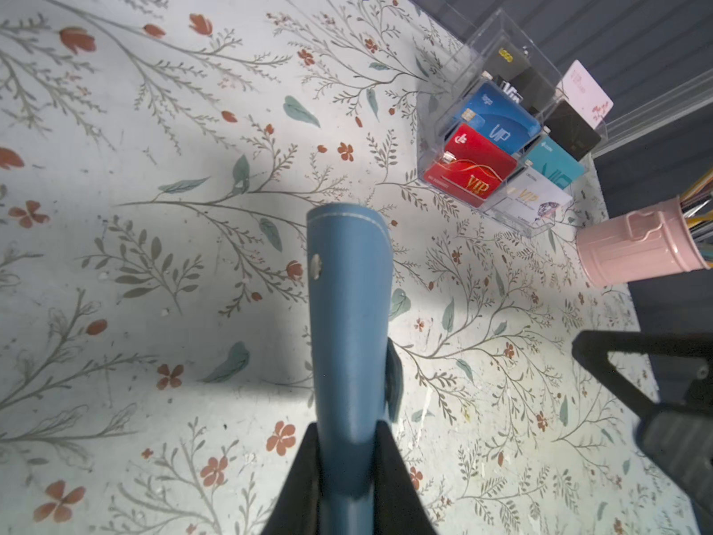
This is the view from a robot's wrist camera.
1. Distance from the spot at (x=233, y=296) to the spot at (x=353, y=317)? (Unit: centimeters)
11.9 centimeters
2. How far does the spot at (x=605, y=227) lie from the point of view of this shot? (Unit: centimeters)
45.2 centimeters
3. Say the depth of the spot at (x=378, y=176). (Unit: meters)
0.265 meters
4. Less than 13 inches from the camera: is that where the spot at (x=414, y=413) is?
yes
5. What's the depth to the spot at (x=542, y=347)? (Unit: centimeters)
35.0 centimeters
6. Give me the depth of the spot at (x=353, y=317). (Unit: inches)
3.0 inches
